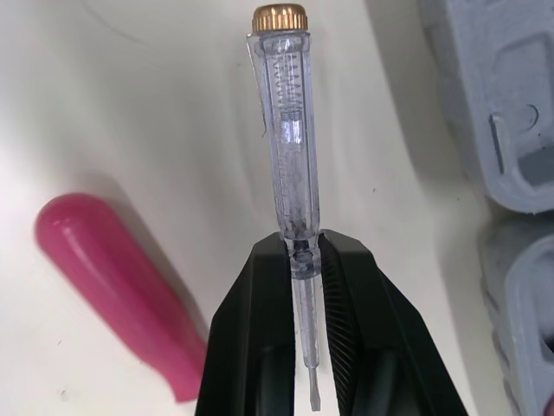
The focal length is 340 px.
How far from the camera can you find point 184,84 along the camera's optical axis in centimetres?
9.5

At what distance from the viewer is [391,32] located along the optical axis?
0.089 m

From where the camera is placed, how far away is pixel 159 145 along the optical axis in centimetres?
10.2

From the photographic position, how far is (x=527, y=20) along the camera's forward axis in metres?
0.083

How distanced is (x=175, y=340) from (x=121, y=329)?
1.9 centimetres

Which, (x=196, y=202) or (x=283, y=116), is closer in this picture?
(x=283, y=116)

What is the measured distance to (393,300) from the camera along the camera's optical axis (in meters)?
0.069

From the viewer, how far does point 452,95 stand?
0.266ft

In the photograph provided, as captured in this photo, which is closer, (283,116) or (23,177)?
(283,116)

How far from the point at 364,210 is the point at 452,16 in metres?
0.058

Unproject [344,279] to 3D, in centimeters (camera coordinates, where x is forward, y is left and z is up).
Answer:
(7.1, -1.4, -1.5)

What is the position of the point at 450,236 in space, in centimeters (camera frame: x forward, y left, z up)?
(11.2, -5.8, -0.9)

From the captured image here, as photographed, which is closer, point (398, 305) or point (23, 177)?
point (398, 305)

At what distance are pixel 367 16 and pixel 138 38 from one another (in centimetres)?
6.2

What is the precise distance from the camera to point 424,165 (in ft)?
0.339

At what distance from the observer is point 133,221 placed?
11.3 cm

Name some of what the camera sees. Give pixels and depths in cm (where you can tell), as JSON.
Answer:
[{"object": "clear tester screwdriver", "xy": [290, 120]}, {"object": "pink-handled screwdriver", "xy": [113, 278], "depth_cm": 10.1}]

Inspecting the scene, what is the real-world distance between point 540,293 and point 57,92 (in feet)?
0.542
